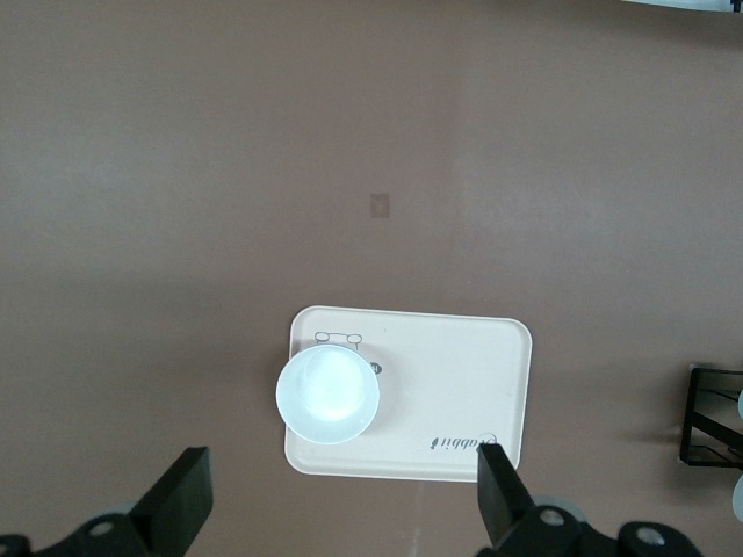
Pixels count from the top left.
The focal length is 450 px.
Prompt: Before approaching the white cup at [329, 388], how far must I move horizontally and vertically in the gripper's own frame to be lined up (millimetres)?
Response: left 48 mm / down 102 mm

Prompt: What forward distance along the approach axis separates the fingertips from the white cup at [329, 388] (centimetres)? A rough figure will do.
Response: ~39 cm

